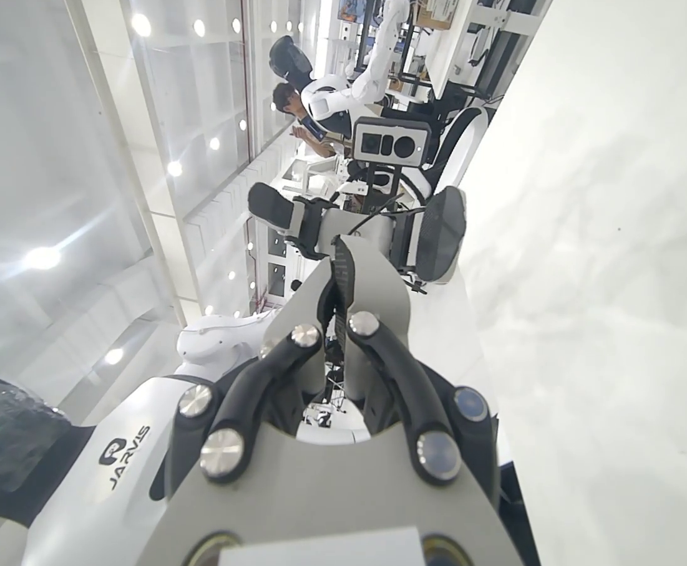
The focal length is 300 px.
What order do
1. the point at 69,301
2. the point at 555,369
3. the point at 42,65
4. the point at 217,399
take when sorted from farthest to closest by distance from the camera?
the point at 69,301
the point at 42,65
the point at 555,369
the point at 217,399

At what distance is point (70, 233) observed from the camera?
3102 millimetres

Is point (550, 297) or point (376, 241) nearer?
point (376, 241)

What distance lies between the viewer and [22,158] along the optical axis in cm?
248.7

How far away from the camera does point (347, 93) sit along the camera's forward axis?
137.8 centimetres

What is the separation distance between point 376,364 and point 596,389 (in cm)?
21.8

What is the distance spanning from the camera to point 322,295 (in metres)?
0.104

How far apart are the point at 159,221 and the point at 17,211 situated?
1.435m

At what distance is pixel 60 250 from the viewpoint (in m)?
3.063

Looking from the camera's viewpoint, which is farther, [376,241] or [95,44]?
[95,44]

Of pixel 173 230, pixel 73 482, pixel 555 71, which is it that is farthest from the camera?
pixel 173 230

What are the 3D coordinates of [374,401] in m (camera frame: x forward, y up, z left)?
(0.085, -0.034, -0.010)

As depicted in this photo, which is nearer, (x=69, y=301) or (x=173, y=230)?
(x=69, y=301)

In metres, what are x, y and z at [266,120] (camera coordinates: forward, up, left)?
(5.468, 3.385, 1.552)

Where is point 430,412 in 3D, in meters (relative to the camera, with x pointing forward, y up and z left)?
(0.066, -0.029, -0.020)

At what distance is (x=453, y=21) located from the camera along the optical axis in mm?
1164

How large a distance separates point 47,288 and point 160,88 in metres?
2.764

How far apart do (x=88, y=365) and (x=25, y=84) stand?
3236 mm

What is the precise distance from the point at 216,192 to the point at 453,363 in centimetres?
478.3

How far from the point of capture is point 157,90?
10.963ft

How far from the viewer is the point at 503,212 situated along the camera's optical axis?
0.364 m

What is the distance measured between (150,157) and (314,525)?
14.525 feet

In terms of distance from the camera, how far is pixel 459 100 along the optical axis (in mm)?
2213
